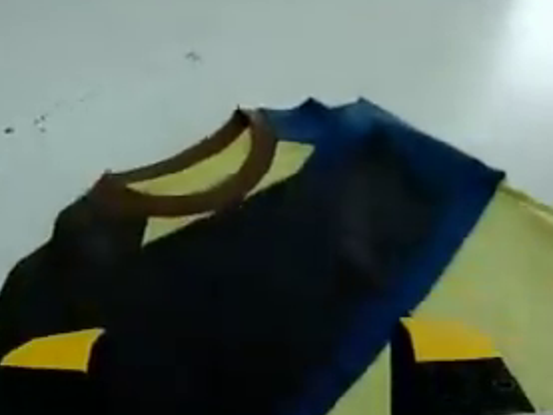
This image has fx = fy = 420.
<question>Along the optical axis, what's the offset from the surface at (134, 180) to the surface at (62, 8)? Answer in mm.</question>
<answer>215 mm</answer>
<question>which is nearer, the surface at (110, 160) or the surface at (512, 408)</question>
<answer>the surface at (512, 408)</answer>
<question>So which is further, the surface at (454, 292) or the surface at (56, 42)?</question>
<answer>the surface at (56, 42)</answer>
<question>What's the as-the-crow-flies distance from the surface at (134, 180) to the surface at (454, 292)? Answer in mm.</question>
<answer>217 mm</answer>
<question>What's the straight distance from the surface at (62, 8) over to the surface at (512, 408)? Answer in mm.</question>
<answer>626 mm</answer>
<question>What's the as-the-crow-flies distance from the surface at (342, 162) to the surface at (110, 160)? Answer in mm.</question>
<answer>169 mm</answer>
